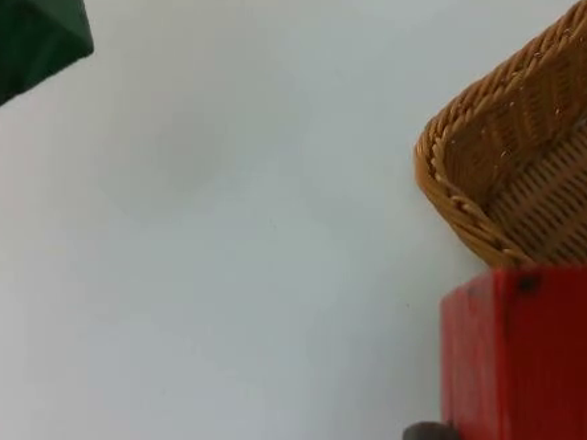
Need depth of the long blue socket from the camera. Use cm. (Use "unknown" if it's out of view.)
unknown

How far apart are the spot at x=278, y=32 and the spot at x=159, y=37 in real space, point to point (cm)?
7.2

